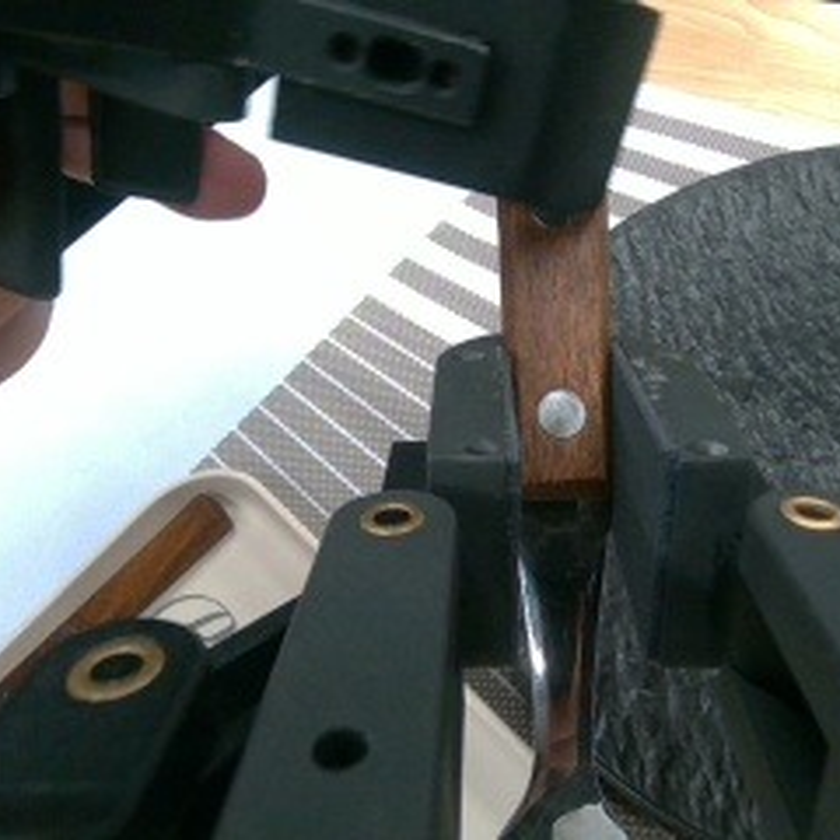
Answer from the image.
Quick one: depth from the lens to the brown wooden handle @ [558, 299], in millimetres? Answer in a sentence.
Relative to the camera, the brown wooden handle @ [558, 299] sits at a depth of 86 millimetres.
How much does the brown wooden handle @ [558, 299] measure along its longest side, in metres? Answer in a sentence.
The object referred to as the brown wooden handle @ [558, 299] is roughly 0.030 metres long.
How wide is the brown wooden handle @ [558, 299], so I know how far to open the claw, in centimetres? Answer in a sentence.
The estimated width of the brown wooden handle @ [558, 299] is 1.1 centimetres.
